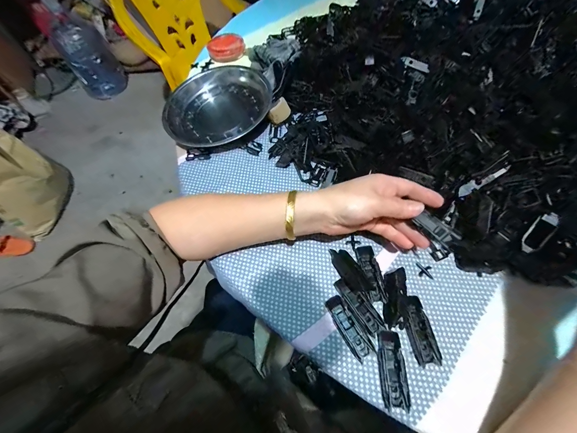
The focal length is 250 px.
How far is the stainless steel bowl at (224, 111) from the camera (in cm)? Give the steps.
Edge pixels: (166, 132), (268, 80)
True span ≈ 19.7 cm
Span in the image = sqrt((268 - 166)^2 + (132 - 80)^2) = 114 px
Distance from the camera = focal length * true span / span in the image = 250 * 19.7 / 114 = 43.2 cm
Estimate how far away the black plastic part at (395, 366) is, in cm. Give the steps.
Edge pixels: (386, 330), (397, 408)
True span ≈ 7.8 cm
Span in the image = sqrt((397 - 386)^2 + (408 - 330)^2) = 79 px
Distance from the camera = focal length * true span / span in the image = 250 * 7.8 / 79 = 24.7 cm
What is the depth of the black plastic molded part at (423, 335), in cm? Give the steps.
Edge pixels: (407, 295), (430, 363)
True span ≈ 7.5 cm
Span in the image = sqrt((430 - 407)^2 + (363 - 295)^2) = 72 px
Distance from the camera = focal length * true span / span in the image = 250 * 7.5 / 72 = 26.0 cm
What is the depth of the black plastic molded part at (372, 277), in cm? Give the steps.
Edge pixels: (362, 246), (382, 302)
True span ≈ 7.0 cm
Span in the image = sqrt((382 - 362)^2 + (302 - 246)^2) = 59 px
Distance from the camera = focal length * true span / span in the image = 250 * 7.0 / 59 = 29.7 cm
